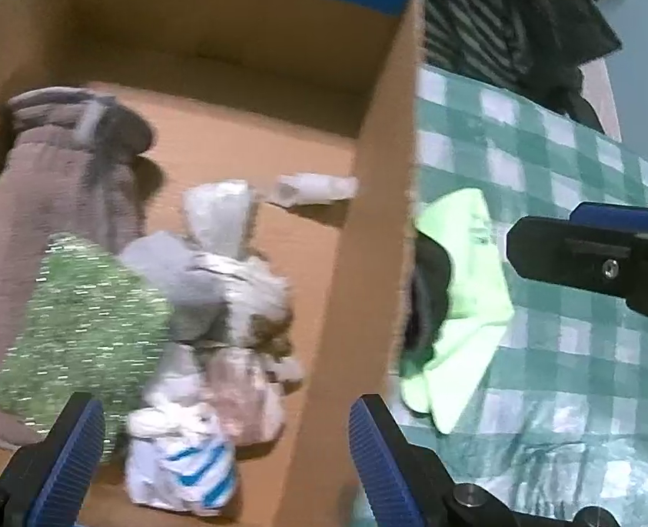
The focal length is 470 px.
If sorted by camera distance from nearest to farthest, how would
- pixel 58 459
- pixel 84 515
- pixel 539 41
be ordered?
1. pixel 58 459
2. pixel 84 515
3. pixel 539 41

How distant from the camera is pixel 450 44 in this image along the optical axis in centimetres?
53.4

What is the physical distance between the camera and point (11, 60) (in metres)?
0.212

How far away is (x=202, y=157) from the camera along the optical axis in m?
0.292

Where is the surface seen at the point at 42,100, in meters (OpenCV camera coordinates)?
(-0.147, -0.091, 0.211)

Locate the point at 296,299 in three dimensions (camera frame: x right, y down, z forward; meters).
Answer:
(-0.016, 0.021, 0.280)

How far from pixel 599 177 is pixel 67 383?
1.453 feet

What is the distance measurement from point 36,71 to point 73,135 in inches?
3.12

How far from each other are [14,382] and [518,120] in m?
0.409

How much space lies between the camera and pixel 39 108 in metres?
0.212

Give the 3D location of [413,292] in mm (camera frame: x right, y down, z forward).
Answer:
(49, 15, 254)

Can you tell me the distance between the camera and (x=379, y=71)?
291mm

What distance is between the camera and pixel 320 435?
8.58 inches

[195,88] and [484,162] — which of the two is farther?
[484,162]

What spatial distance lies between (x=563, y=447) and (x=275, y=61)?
1.134 ft

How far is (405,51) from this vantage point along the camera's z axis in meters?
0.233

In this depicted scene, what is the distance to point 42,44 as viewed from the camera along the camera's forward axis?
24.0cm

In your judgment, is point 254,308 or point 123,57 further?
point 123,57

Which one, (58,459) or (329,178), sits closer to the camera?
(58,459)

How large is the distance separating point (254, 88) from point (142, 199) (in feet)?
0.370

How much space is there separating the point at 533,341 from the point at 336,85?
22.8 centimetres

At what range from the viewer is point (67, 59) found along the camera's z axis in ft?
0.911

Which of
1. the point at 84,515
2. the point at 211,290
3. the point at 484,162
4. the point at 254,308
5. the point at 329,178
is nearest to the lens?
the point at 84,515
